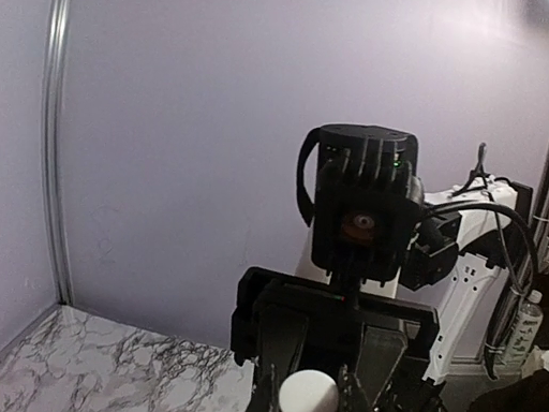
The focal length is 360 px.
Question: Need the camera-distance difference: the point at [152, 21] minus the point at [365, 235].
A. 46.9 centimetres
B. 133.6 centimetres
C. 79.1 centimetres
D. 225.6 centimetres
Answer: A

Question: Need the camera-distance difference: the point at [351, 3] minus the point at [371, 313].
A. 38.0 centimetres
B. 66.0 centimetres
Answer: A

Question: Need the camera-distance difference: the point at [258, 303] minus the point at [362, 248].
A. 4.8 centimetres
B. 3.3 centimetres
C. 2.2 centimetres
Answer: B

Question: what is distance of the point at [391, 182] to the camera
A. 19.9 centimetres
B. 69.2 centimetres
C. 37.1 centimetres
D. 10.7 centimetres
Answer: D

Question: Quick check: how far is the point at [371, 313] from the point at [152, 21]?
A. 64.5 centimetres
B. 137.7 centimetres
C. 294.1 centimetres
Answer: A

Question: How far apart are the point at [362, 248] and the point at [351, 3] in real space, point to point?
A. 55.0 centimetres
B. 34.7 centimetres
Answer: A

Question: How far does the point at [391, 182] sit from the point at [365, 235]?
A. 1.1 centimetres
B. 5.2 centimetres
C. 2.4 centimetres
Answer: C

